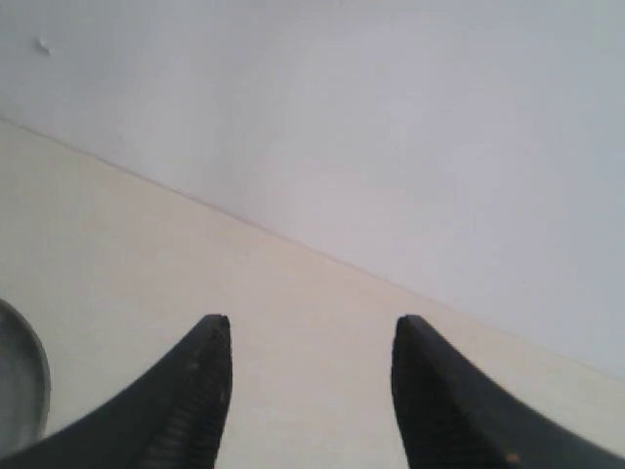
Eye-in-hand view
The distance between the lens and the spot at (x=275, y=318) is 48 cm.
Weighing the spot at (x=234, y=300) against the spot at (x=361, y=38) for camera distance, the nearer is the spot at (x=361, y=38).
Between the spot at (x=443, y=21) and the spot at (x=474, y=228), the greater distance from the camera belongs to the spot at (x=474, y=228).
The spot at (x=352, y=405) is at a depth of 44 cm.
The actual distance between the spot at (x=443, y=21) and the spot at (x=110, y=238) is close to 37 cm.
The spot at (x=110, y=238) lies at roughly 49 cm from the camera.
The Euclidean distance from the spot at (x=275, y=318) to the spot at (x=361, y=38) measures 27 cm.
